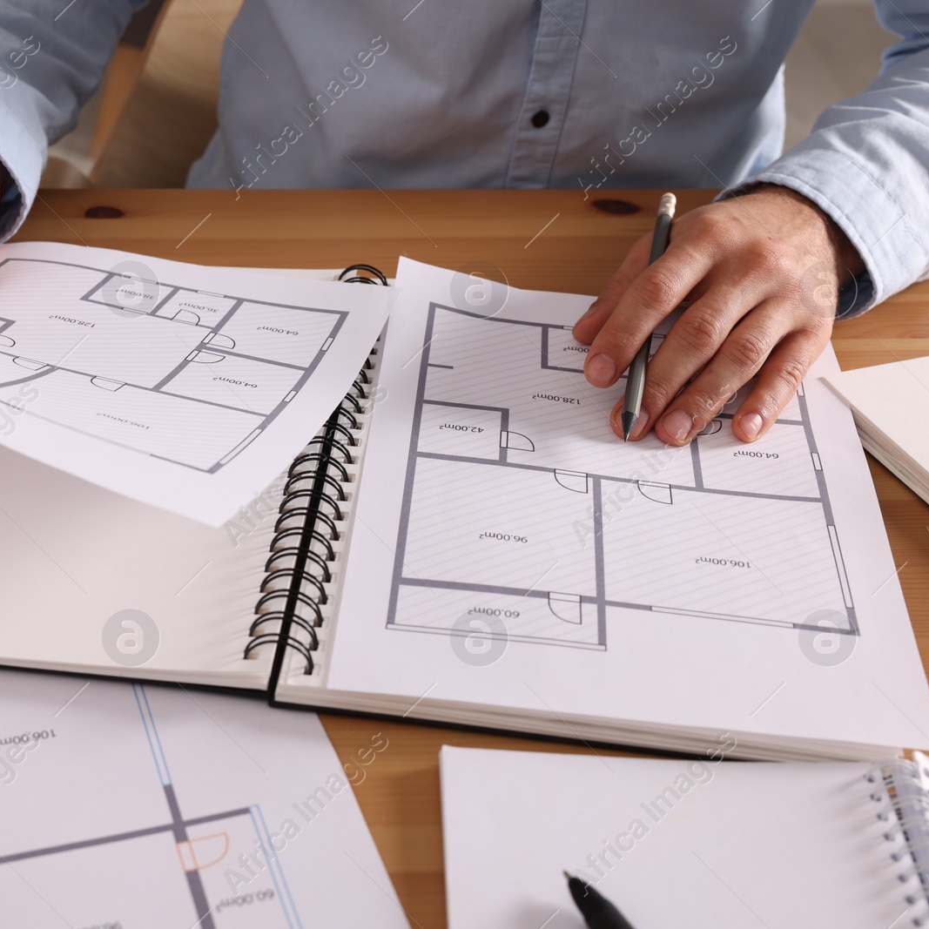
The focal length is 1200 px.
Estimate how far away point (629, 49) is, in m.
0.643
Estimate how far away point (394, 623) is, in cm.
40.8
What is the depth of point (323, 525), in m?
0.443
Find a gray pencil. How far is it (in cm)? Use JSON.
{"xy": [649, 344], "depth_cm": 50.4}
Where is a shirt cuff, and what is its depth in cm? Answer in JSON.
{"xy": [853, 220], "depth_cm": 54.2}
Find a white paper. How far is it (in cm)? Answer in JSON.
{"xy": [100, 360], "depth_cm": 48.0}
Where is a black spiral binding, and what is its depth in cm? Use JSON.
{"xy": [310, 520], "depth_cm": 43.7}
